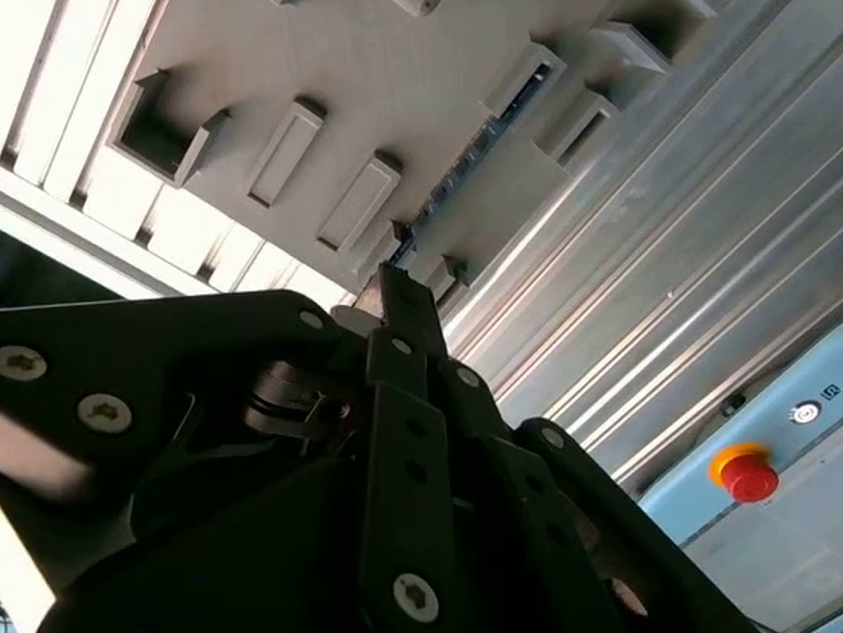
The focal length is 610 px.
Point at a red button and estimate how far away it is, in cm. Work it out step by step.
Position in the image: (749, 472)
Endpoints: (733, 444), (752, 502)
Apparent size = √((752 − 733)² + (502 − 444)²) = 61 px
Physical size ≈ 3.6 cm
Distance from the camera = focal length × physical size / apparent size = 610 × 3.6 / 61 = 36.0 cm
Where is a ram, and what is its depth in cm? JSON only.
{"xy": [516, 102], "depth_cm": 27.7}
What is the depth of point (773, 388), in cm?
35.4
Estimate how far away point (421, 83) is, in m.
0.29
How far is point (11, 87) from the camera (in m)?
0.30
